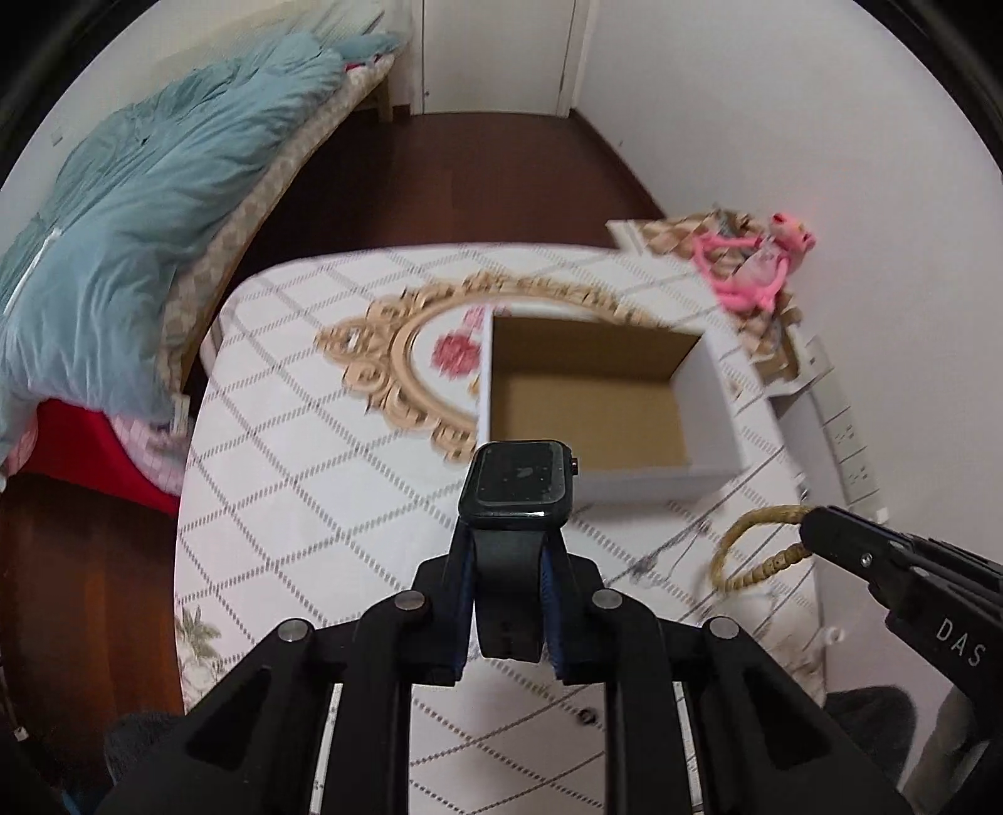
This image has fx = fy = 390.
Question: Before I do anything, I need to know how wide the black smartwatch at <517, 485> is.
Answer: 33 mm

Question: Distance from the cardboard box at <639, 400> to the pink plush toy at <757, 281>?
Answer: 592 mm

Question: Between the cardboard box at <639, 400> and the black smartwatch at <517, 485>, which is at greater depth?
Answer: The cardboard box

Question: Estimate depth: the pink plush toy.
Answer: 635 mm

